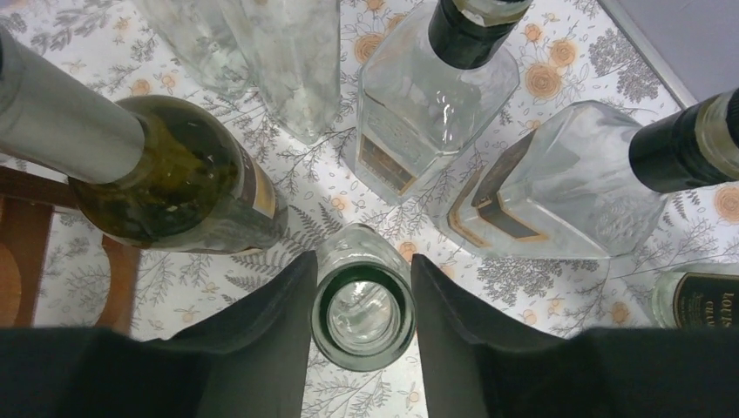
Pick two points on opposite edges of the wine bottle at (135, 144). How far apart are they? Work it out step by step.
Actual span: about 6.2 cm
Endpoints: (102, 230), (155, 96)
Apparent span = sqrt((155 - 102)^2 + (230 - 96)^2) = 144 px
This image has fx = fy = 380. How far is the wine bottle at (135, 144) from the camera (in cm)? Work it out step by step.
Distance from the camera = focal length * actual span / apparent span = 380 * 6.2 / 144 = 16.4 cm
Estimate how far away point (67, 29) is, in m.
0.365
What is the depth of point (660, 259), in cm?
38.0
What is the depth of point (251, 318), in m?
0.083
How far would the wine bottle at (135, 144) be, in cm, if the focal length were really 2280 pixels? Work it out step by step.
Distance from the camera = focal length * actual span / apparent span = 2280 * 6.2 / 144 = 98.2 cm
